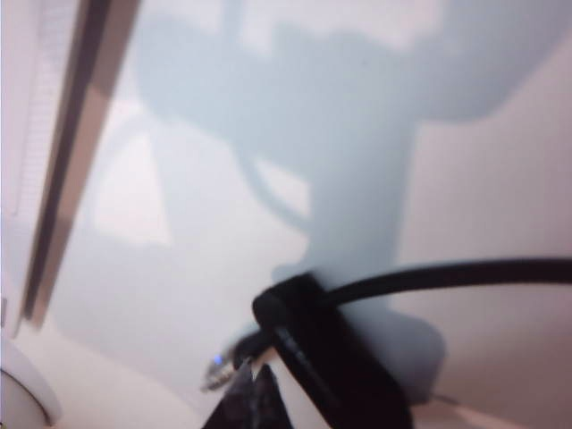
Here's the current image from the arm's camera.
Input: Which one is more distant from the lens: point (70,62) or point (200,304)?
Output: Point (200,304)
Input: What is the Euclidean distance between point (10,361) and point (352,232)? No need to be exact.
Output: 24cm
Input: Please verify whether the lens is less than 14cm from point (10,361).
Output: No
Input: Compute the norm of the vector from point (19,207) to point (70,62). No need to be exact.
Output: 6cm
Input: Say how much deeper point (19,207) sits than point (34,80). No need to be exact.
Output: 3cm
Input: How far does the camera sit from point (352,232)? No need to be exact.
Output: 8cm
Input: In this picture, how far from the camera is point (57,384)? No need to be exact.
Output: 21cm
